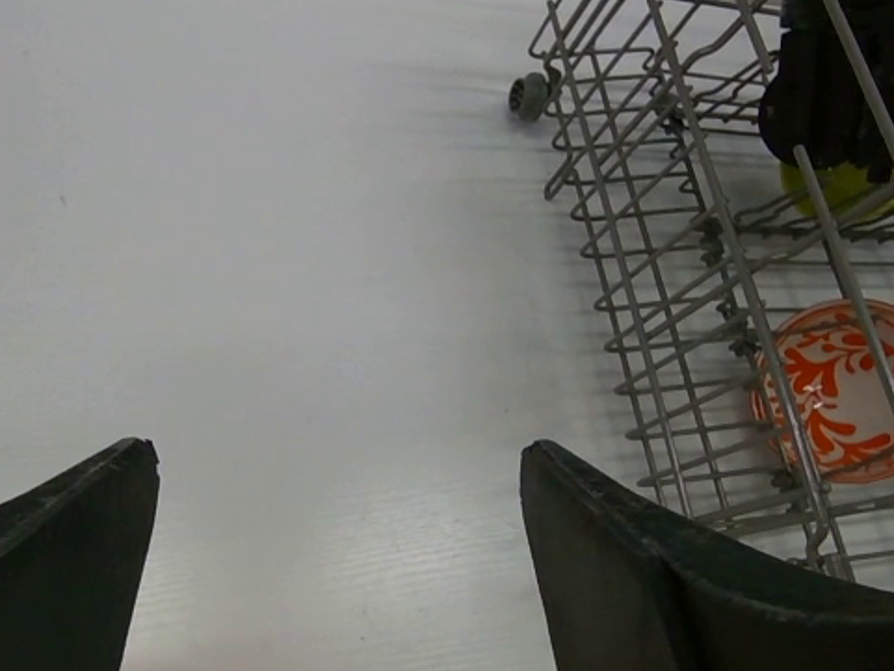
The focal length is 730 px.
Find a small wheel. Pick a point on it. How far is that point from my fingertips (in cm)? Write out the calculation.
Where the fingertips would meet: at (341, 450), depth ~ 14.9 cm
Small wheel: at (532, 92), depth ~ 53.1 cm
Forward = object depth - fingertip depth = 53.1 - 14.9 = 38.2 cm
Right of the fingertips ~ 12.5 cm
Down from the fingertips ~ -22.1 cm
Straight-line distance = sqrt(forward**2 + right**2 + down**2) = sqrt(38.2**2 + 12.5**2 + (-22.1)**2) = 45.9 cm
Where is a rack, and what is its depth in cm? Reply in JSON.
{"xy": [725, 220], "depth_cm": 36.1}
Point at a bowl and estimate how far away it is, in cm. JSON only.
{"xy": [824, 352], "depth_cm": 46.6}
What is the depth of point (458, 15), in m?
0.59
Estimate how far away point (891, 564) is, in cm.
48.3
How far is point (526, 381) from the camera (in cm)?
47.3
